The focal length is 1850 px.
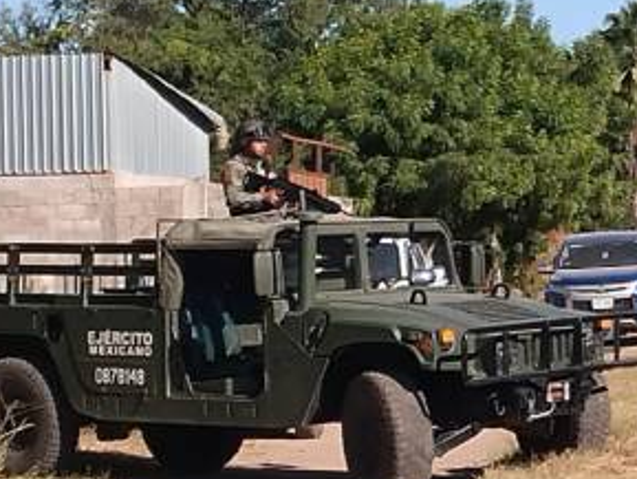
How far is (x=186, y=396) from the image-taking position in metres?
12.9

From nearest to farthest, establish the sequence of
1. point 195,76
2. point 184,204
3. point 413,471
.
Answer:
point 413,471 → point 184,204 → point 195,76

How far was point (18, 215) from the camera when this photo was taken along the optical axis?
69.0 ft

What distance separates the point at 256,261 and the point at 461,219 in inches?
1088

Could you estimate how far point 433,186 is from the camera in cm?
3797

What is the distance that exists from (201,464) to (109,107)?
12354mm

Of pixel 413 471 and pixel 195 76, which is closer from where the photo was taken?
pixel 413 471

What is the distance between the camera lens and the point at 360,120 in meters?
38.4

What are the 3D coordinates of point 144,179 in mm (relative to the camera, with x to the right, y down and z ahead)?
(-2339, -797, 25000)

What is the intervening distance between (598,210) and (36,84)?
21.3 m

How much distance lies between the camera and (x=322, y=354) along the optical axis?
1227 cm

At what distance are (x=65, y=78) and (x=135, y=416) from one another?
13588 mm

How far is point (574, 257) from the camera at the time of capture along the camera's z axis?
25.7 metres

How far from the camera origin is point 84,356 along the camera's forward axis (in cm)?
1334

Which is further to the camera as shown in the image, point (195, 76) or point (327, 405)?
point (195, 76)

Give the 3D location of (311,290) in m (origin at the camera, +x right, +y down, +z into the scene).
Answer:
(-0.04, 0.35, 12.59)

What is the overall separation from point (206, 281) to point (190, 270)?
5.9 inches

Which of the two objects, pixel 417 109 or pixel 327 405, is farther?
pixel 417 109

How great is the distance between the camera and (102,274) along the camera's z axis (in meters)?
13.4

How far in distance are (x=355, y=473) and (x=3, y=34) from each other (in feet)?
156

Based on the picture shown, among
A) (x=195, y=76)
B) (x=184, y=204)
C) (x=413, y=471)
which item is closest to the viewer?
(x=413, y=471)

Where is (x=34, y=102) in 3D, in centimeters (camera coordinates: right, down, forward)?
(-399, -192, 2622)

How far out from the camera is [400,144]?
38443mm
